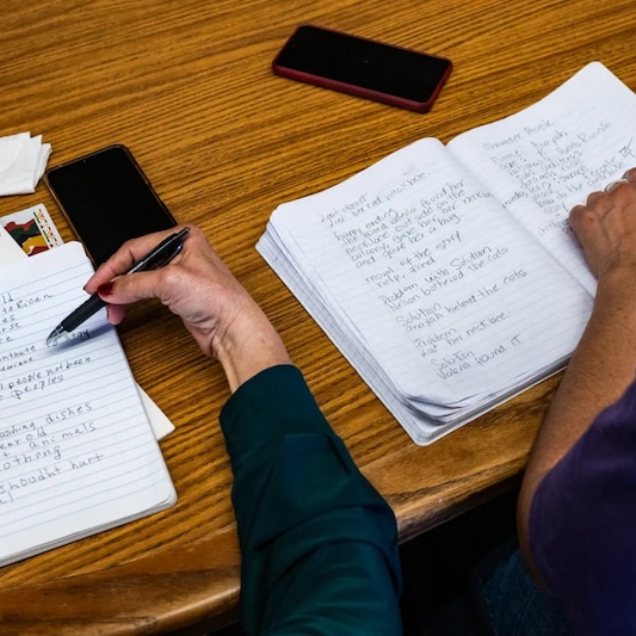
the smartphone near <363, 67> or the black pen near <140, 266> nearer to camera The black pen is closest.
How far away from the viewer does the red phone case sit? The red phone case sits about 120.9 cm away.
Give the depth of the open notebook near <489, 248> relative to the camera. It's 108.9 cm away.
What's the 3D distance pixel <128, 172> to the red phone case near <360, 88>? 22.2 cm or so.
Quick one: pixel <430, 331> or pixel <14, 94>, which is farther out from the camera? Pixel <14, 94>, I'd say.
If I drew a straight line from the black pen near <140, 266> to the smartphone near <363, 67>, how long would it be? I get 30.9 cm.
